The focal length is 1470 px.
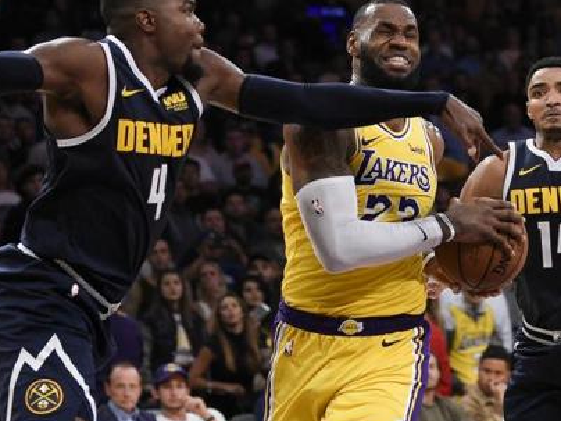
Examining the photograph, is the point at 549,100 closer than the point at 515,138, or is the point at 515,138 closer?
the point at 549,100

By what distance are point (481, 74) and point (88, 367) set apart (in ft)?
38.4

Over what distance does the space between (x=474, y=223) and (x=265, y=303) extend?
577cm

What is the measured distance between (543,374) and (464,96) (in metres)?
8.95

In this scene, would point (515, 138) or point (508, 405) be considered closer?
point (508, 405)

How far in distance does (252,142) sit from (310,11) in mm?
3398

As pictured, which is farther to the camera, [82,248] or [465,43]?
[465,43]

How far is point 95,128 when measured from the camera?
4489 mm

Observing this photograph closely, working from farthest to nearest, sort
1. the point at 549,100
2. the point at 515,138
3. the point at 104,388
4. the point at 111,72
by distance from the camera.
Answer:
the point at 515,138
the point at 104,388
the point at 549,100
the point at 111,72

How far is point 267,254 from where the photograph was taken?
11776mm

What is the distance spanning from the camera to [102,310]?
4689mm

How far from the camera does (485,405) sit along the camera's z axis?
10178 millimetres

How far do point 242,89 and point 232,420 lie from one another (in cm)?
532

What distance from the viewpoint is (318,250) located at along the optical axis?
5134 mm

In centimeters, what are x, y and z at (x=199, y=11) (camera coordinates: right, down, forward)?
(-82, -201, 1487)

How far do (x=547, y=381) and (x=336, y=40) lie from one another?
10.2m

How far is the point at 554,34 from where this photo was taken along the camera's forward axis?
17.7 m

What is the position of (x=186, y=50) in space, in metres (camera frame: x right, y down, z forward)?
(-0.30, -0.51, 4.71)

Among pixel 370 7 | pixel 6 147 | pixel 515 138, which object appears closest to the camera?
pixel 370 7

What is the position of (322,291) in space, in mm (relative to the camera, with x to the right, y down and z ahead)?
(154, 293, 5354)

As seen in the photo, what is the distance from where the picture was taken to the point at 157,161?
462 cm

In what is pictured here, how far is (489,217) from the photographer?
204 inches

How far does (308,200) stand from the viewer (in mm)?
5109
